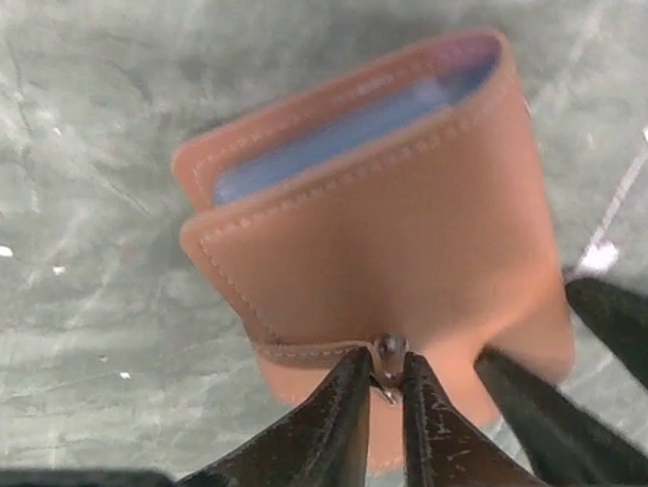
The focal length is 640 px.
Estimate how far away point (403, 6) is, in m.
0.127
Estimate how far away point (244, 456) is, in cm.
8.5
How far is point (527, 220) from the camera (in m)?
0.145
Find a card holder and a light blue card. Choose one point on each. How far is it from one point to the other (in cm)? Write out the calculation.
Card holder: pixel (409, 213), depth ≈ 13.0 cm
Light blue card: pixel (342, 134), depth ≈ 12.9 cm
Gap in the image plane ≈ 2.1 cm
Depth gap = 13.0 - 12.9 = 0.1 cm
Straight-line distance = √(gap in the image plane² + depth gap²) = √(2.1² + 0.1²) = 2.1 cm
